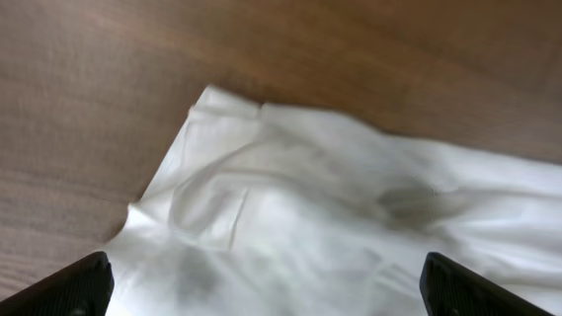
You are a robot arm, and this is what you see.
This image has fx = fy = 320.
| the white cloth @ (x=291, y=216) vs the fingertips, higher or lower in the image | Higher. |
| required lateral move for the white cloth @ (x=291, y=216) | Right. |
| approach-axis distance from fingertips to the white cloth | 66mm. |
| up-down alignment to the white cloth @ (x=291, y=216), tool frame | Down 31mm. |
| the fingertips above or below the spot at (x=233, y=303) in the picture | Above. |
